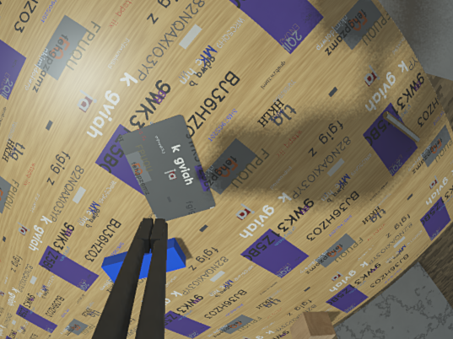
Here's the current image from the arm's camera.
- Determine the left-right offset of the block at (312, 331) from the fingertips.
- right 17.0 centimetres
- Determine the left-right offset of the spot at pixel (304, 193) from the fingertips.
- right 12.2 centimetres
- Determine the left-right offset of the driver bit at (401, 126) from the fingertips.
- right 20.8 centimetres
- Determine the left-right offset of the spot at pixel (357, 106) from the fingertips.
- right 15.8 centimetres
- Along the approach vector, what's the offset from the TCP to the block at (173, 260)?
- approx. 5.6 centimetres
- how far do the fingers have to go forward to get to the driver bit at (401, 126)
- approx. 6.1 centimetres
